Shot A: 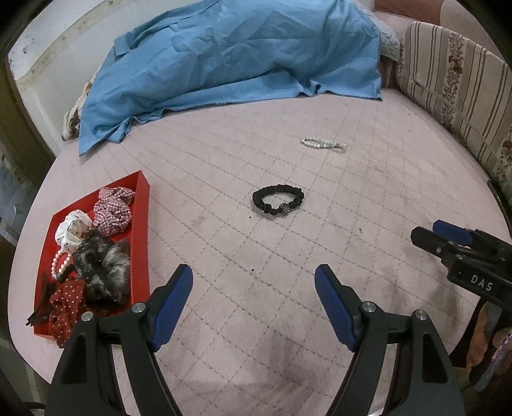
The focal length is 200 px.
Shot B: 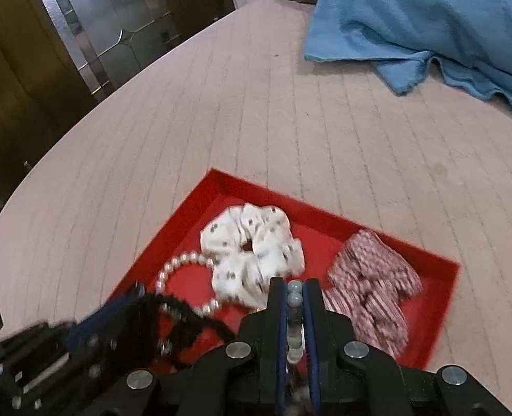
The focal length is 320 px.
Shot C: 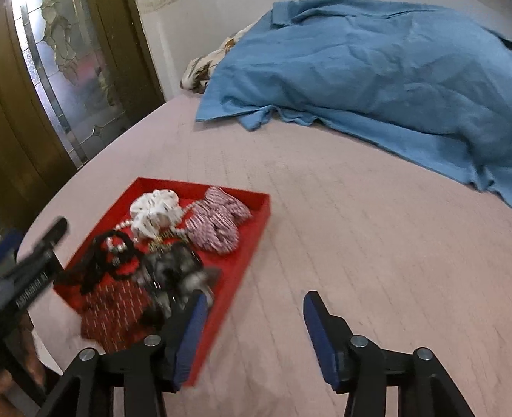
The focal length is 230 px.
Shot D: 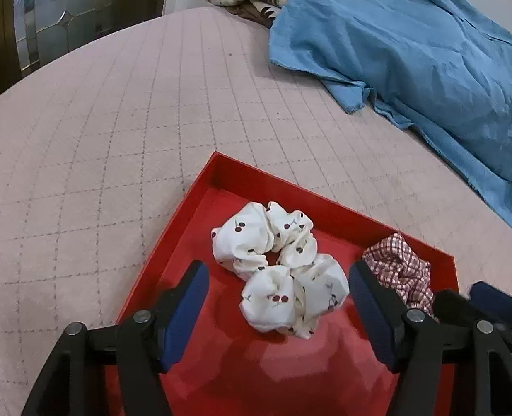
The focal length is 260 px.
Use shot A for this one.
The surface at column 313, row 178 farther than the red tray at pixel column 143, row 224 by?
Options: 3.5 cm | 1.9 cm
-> 3.5 cm
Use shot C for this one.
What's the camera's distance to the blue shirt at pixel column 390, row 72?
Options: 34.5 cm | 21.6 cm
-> 34.5 cm
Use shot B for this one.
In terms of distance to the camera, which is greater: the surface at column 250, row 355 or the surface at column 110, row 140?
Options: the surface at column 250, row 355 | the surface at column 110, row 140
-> the surface at column 110, row 140
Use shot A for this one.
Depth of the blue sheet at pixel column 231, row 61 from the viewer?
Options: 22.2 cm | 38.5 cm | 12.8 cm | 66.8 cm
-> 38.5 cm
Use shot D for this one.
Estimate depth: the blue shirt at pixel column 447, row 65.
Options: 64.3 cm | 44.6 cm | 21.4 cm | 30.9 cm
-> 30.9 cm
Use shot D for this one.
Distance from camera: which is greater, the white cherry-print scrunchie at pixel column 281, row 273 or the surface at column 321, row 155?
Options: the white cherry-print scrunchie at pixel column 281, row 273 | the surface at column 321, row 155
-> the surface at column 321, row 155
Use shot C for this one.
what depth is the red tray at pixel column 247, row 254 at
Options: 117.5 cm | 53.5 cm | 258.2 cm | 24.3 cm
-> 24.3 cm
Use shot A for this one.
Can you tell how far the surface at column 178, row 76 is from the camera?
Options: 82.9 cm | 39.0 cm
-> 39.0 cm
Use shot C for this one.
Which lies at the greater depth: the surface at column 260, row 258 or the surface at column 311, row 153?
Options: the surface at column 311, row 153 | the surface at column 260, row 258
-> the surface at column 311, row 153
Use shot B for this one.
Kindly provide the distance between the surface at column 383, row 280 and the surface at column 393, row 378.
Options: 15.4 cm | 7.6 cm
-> 15.4 cm
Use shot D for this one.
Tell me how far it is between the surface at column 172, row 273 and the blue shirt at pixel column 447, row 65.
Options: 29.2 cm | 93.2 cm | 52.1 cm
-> 52.1 cm
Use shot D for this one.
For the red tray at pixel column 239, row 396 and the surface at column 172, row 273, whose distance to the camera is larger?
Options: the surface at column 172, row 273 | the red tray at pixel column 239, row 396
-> the surface at column 172, row 273
